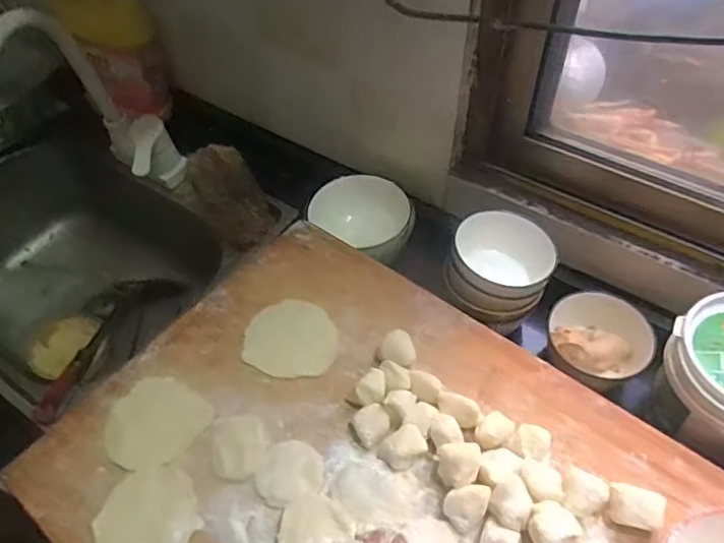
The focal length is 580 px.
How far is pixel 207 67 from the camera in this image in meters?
0.973

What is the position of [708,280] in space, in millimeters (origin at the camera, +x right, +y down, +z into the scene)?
(360, 9, 606)

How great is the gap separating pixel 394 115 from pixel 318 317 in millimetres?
295

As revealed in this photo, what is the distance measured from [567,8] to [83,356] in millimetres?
665

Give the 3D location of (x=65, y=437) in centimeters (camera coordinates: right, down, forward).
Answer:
(-27.1, 15.2, 53.2)

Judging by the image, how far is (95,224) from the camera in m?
1.135

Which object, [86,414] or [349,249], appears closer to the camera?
[86,414]

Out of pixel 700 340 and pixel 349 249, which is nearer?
pixel 700 340

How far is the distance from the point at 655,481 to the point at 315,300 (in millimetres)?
358

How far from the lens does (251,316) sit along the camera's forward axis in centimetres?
61.0

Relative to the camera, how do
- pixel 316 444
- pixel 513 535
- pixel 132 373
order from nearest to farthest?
pixel 513 535 → pixel 316 444 → pixel 132 373

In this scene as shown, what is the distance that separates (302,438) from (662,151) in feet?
1.811

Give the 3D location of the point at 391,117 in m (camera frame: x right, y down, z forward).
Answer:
(0.039, -0.198, 0.747)

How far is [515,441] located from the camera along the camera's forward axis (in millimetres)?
497

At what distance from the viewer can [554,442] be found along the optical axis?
516 mm

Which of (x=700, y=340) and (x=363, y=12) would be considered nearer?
(x=700, y=340)

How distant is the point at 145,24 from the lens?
0.906m

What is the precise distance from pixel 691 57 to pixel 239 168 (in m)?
0.667

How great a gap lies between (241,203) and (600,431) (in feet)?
1.804

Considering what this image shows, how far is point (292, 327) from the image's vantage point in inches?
23.67

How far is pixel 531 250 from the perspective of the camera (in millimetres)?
646

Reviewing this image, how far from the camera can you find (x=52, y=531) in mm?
477

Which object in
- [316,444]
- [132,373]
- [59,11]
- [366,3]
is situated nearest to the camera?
[316,444]
